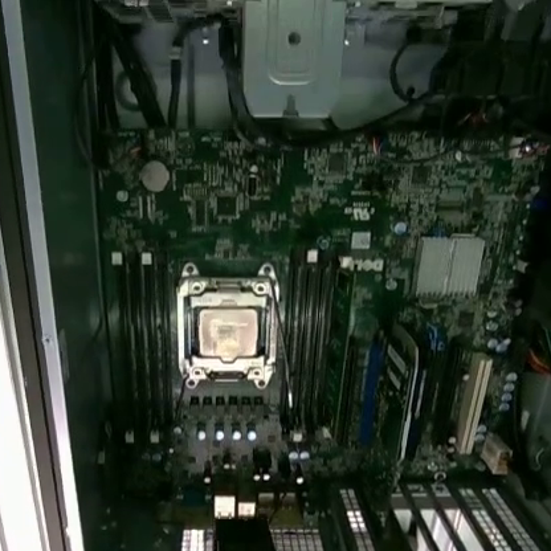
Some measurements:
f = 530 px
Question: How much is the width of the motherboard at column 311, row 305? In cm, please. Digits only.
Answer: 30.8

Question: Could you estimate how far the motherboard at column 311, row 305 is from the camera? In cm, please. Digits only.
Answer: 39.0

